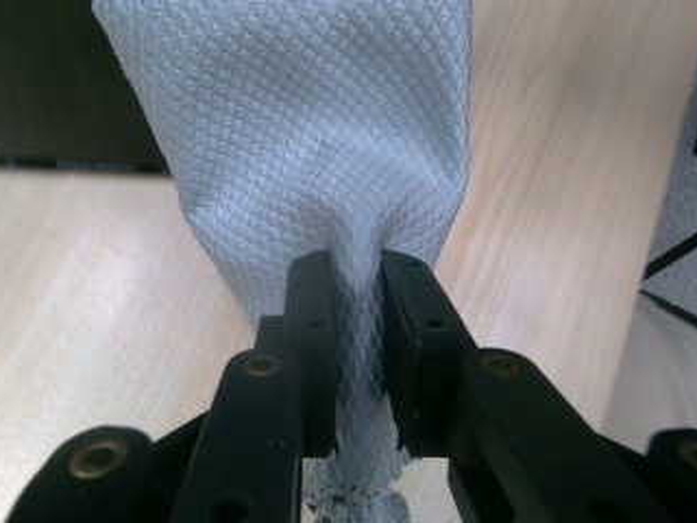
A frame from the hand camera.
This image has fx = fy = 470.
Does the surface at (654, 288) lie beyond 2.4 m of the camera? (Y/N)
N.
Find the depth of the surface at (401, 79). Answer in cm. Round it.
9 cm or so.
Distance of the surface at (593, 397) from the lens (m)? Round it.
Its depth is about 0.18 m.
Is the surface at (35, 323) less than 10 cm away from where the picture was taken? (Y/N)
N.
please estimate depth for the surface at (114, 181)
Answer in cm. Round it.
Estimated at 15 cm.
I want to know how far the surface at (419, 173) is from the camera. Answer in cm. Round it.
The camera is 10 cm from the surface at (419, 173).
